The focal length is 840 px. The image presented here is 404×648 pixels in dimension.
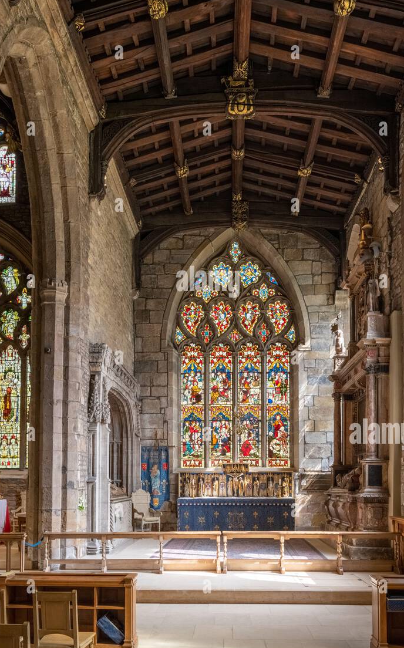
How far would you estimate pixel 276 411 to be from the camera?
17.9 metres

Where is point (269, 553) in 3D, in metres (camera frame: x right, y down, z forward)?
(1.01, 3.44, 12.68)

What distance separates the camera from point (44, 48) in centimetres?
951

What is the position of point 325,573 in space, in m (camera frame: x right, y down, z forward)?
(1.54, 3.13, 10.60)

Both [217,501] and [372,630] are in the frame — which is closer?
[372,630]

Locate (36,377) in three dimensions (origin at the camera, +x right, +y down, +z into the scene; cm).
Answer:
(-210, 68, 1074)

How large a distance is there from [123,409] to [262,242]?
473 centimetres

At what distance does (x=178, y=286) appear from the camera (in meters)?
17.8

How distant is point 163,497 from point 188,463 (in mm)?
1048

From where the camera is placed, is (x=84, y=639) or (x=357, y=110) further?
(x=357, y=110)

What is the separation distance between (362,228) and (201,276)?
5622 mm

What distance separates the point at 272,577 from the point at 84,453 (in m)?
3.04

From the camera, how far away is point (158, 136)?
1392 centimetres

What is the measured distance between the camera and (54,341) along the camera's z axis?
1077 centimetres

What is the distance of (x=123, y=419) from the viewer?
1641 cm

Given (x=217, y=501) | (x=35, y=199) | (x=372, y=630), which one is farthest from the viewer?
(x=217, y=501)

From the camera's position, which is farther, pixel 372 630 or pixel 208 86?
pixel 208 86

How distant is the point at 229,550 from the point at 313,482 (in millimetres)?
4332

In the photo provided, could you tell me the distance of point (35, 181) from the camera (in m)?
10.9

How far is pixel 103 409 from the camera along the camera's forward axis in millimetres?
12394

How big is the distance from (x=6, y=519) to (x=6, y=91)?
6488 millimetres

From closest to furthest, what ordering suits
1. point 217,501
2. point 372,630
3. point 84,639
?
point 84,639 < point 372,630 < point 217,501

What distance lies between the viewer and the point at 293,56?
11530 millimetres
